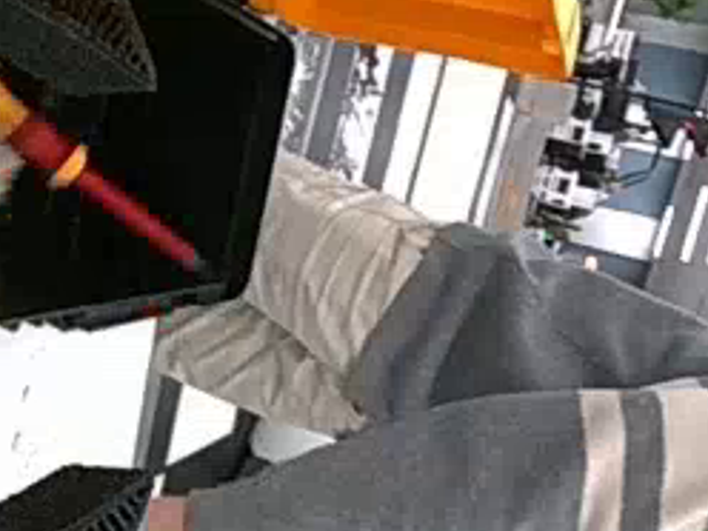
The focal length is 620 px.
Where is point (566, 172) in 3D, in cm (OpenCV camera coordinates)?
(305.4, -133.0, 873.8)

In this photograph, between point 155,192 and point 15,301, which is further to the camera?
point 155,192

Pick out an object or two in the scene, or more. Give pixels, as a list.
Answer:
- red-and-yellow screwdriver [41,141]

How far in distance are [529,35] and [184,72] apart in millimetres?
234

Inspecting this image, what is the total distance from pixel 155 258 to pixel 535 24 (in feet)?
0.945

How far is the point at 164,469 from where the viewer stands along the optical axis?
6.860ft

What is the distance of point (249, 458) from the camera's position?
2.650 m

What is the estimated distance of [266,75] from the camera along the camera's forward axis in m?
0.414

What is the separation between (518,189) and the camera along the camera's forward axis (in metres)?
7.271

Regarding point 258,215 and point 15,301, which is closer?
point 15,301

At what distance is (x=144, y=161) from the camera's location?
1.501 feet

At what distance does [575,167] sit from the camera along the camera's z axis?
28.796 ft

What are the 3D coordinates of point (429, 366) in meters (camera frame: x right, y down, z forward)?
(0.097, 0.130, 0.785)

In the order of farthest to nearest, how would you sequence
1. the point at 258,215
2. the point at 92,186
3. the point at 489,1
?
the point at 258,215 → the point at 92,186 → the point at 489,1

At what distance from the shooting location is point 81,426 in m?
0.537

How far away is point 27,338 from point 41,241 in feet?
0.260

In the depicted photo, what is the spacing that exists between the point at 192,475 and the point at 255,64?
83.85 inches

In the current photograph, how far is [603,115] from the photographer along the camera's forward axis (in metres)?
9.313
